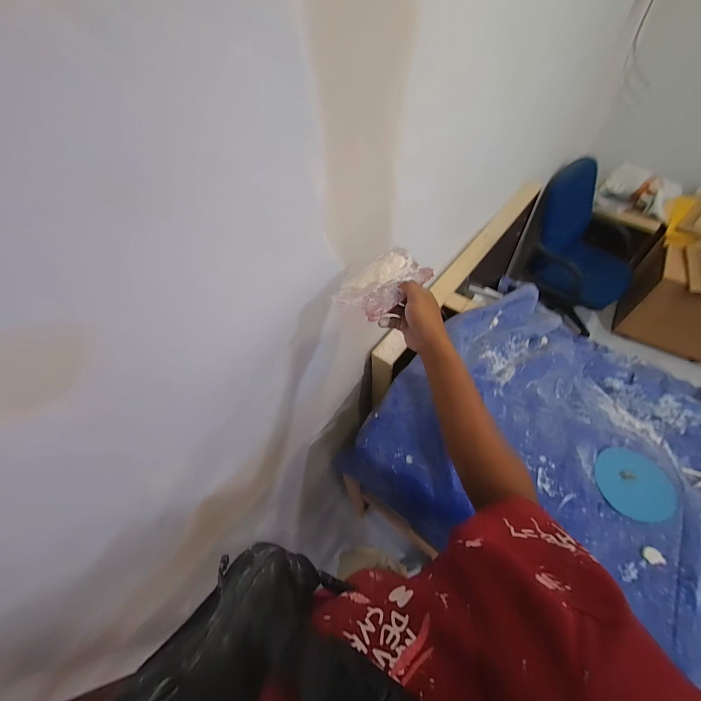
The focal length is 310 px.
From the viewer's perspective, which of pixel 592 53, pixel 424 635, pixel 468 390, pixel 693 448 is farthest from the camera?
pixel 592 53

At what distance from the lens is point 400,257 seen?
547 mm

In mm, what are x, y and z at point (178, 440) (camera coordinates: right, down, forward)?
(-316, 165, 578)

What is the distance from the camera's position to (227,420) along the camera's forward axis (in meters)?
0.64

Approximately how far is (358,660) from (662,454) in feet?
3.17

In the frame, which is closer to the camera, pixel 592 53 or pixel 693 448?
pixel 693 448

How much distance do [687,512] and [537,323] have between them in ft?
1.77

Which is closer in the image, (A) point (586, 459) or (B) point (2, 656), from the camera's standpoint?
(B) point (2, 656)

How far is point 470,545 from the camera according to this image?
0.24 meters

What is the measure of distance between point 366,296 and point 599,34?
219.3cm

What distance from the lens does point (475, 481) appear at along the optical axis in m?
0.42

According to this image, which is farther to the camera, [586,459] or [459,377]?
[586,459]

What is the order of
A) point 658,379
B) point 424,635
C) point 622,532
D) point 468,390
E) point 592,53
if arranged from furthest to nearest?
point 592,53, point 658,379, point 622,532, point 468,390, point 424,635

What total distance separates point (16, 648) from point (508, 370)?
1.06 m

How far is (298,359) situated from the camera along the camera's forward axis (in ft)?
2.27

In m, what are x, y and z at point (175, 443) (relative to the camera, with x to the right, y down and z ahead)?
(-0.321, 0.171, 0.576)

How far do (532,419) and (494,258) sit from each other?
1.22 meters

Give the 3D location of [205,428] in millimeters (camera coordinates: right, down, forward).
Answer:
(-282, 151, 612)

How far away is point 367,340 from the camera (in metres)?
0.94

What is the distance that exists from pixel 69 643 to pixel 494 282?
6.664 feet

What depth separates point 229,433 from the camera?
2.144 ft

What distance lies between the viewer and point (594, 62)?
1.65 m

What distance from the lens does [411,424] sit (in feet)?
2.58
